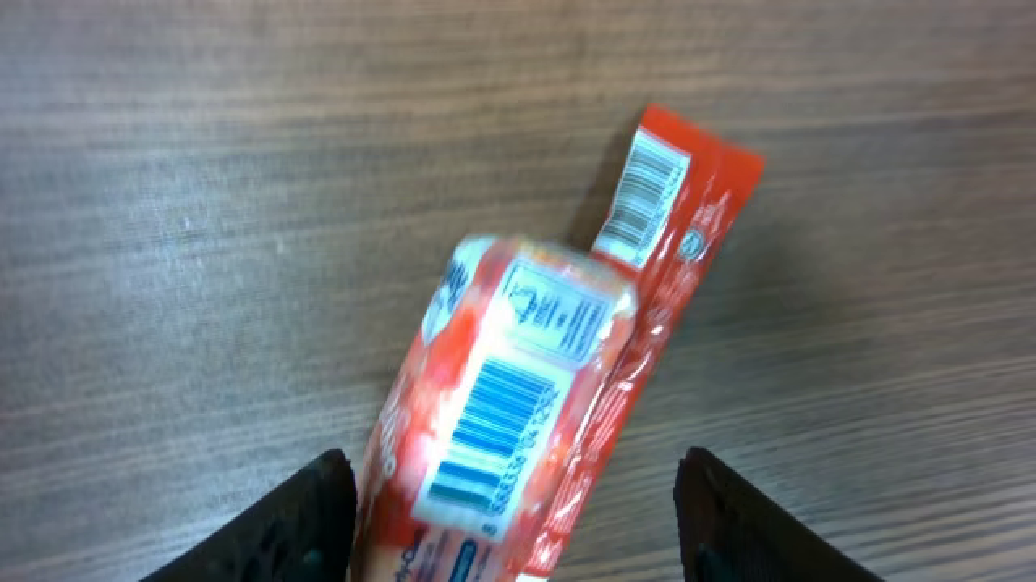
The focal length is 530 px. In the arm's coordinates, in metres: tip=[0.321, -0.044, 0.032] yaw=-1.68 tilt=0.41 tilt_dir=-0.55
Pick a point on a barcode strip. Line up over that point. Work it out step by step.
Barcode strip: at (656, 162)
Going straight down, the gripper lands at: (514, 477)
Gap right in the picture ≈ 0.041 m
Gap up in the picture ≈ 0.063 m
Picture right, in the arm's axes = (cos(yaw), sin(yaw)) = (cos(-1.68), sin(-1.68)) = (-0.109, -0.994)
Picture up, in the arm's axes = (-sin(yaw), cos(yaw)) = (0.994, -0.109)
Move = gap right × picture right + gap up × picture up = 0.041 × (-0.109, -0.994) + 0.063 × (0.994, -0.109) = (0.058, -0.048) m
Goal = tip + move = (0.321, -0.044) + (0.058, -0.048) = (0.379, -0.092) m
Length of the move = √(0.058² + (-0.048)²) = 0.075 m
Lined up already (within 0.02 m)? 0.075 ≥ 0.02, so no
